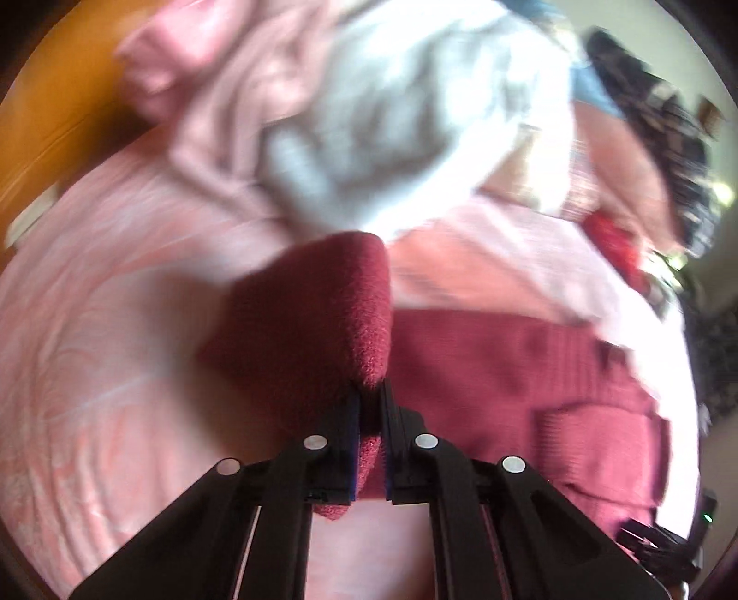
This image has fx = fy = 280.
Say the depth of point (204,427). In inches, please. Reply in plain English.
From the look of it, point (204,427) is 6.7 inches from the camera.
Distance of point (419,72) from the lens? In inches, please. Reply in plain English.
Measured from the camera, point (419,72) is 7.9 inches away.
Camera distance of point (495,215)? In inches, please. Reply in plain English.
In camera coordinates, point (495,215) has a depth of 15.7 inches.
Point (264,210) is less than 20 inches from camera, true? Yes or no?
yes
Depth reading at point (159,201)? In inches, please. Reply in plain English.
Seen from the camera, point (159,201) lies at a depth of 10.3 inches.
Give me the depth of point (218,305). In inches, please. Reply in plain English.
Relative to the camera, point (218,305) sits at a depth of 8.7 inches.
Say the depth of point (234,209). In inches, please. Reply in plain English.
From the lens, point (234,209) is about 11.0 inches away.
